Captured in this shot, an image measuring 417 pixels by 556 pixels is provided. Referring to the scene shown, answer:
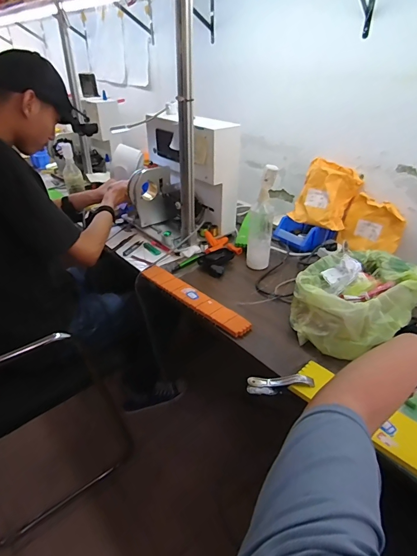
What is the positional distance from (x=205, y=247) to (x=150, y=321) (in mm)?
302

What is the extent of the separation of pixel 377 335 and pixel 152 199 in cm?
76.1

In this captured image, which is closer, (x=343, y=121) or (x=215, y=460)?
(x=343, y=121)

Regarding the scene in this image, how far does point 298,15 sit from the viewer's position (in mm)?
1000

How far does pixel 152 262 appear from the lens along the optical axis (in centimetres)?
99.4

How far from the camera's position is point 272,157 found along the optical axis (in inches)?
48.04

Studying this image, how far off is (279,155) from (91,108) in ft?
2.779

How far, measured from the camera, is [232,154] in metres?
0.996

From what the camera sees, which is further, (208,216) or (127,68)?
(127,68)

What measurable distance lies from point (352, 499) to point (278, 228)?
0.895m

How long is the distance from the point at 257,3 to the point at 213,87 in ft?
0.948

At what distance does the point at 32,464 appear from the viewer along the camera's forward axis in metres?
1.223

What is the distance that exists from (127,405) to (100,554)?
1.488 ft

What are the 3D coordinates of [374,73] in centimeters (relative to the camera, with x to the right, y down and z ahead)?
(41.9, -51.5, 88.7)

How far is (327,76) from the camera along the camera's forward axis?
99.2cm

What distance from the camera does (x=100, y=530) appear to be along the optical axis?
3.290 feet

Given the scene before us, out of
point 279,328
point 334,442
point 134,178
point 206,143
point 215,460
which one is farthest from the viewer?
point 215,460

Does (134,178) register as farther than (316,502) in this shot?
Yes

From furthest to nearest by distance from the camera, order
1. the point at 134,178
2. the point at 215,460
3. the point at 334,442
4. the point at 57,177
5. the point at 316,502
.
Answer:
the point at 57,177
the point at 215,460
the point at 134,178
the point at 334,442
the point at 316,502

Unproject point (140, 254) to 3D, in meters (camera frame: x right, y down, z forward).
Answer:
(-0.201, -0.070, 1.038)

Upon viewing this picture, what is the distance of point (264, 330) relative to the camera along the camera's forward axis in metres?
0.764

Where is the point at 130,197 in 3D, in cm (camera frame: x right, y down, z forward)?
(-24.0, -24.9, 108.4)

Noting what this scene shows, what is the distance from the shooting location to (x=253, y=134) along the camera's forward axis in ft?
4.042
